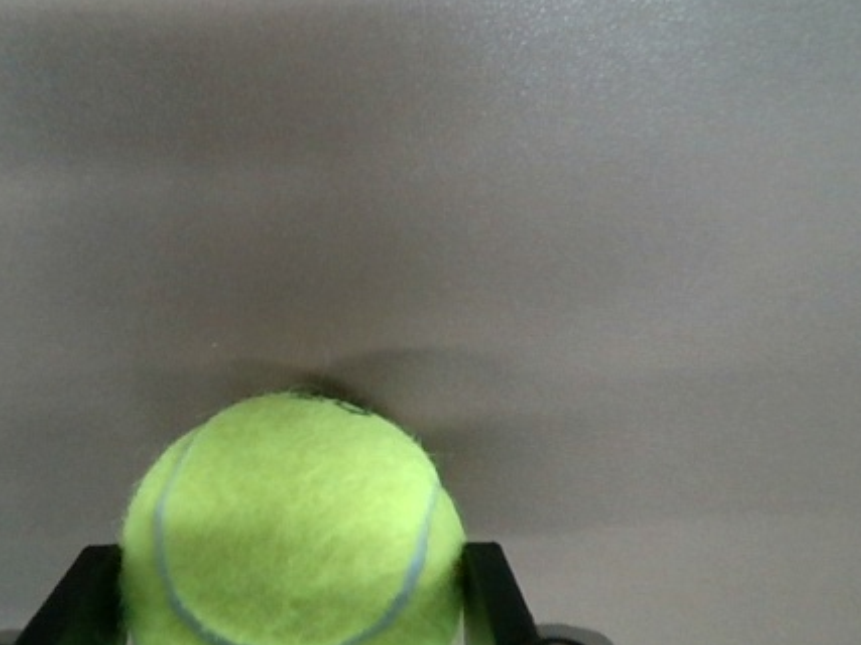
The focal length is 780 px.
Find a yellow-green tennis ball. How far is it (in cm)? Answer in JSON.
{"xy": [295, 537], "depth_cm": 12.9}
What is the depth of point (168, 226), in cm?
16.8
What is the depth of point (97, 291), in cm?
17.3
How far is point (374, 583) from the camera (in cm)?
12.9
